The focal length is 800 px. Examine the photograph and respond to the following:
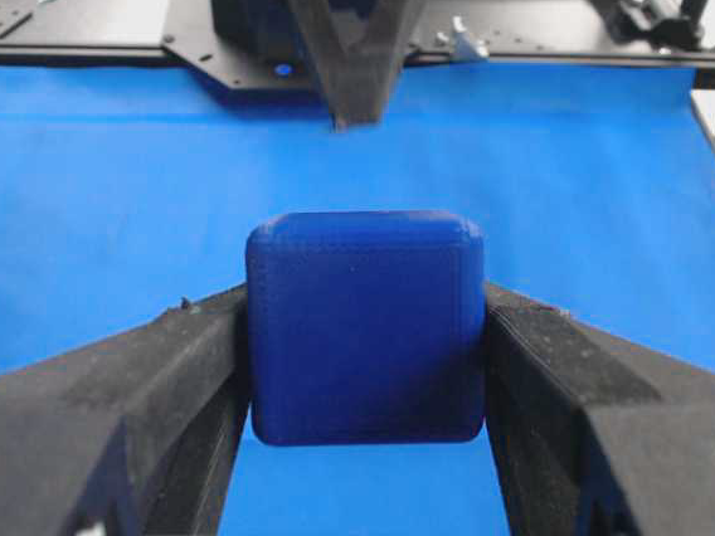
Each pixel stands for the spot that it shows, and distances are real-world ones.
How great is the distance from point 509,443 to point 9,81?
56.3cm

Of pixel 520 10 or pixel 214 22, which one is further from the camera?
pixel 520 10

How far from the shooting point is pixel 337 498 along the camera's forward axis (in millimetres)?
395

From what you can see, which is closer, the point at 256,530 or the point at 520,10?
the point at 256,530

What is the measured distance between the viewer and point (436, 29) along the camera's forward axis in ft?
2.21

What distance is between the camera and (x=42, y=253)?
49.1cm

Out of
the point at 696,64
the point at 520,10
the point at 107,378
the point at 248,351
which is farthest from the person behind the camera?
the point at 520,10

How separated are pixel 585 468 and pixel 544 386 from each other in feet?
0.06

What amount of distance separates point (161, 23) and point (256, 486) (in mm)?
427

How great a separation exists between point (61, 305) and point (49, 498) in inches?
15.99

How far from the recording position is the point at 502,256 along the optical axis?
19.95 inches

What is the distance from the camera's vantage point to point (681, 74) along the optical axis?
61.4 cm

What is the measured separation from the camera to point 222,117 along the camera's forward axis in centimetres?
58.1

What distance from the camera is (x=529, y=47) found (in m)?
0.66

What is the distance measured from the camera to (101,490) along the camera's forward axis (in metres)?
0.09

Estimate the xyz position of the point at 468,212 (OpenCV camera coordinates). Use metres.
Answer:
(0.074, -0.037, 0.531)

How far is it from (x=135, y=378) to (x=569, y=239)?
44.8 centimetres

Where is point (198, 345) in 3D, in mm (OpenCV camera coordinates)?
(-24, 12, 122)

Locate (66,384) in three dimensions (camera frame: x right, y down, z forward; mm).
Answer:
(-37, 15, 101)

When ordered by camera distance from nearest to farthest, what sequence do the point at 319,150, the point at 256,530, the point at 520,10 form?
1. the point at 256,530
2. the point at 319,150
3. the point at 520,10

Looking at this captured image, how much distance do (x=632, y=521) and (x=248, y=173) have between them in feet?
1.59

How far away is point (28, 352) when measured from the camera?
0.44 m

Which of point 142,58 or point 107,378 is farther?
point 142,58
